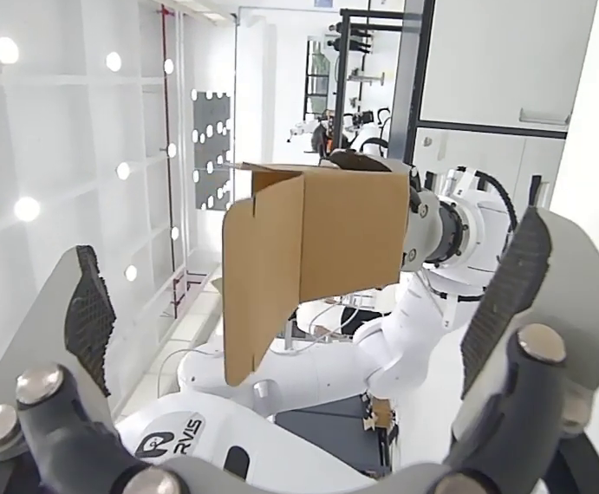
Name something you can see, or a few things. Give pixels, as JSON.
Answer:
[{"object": "carton", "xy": [315, 247]}]

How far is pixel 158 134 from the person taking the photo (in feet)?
23.115

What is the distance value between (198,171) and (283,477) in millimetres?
7643

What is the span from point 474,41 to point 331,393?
2.809 feet

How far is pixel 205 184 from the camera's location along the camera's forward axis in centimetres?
767.8

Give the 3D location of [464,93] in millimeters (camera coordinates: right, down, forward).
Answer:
(402, -377, 981)

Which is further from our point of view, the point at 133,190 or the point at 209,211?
the point at 209,211

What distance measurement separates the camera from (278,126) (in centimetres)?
720.2

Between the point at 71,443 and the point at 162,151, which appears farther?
the point at 162,151

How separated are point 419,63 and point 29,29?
546.4 cm

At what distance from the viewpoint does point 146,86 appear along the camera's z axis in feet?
22.242

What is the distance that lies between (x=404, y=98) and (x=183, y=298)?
714.4cm

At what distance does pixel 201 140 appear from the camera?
7.499m

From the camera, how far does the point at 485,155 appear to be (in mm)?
1032

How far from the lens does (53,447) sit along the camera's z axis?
0.069 m

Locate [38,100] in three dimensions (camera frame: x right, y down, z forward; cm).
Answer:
(-308.9, -171.7, 485.9)

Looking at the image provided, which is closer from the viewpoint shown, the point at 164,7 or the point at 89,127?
the point at 89,127

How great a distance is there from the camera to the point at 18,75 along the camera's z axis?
15.073ft
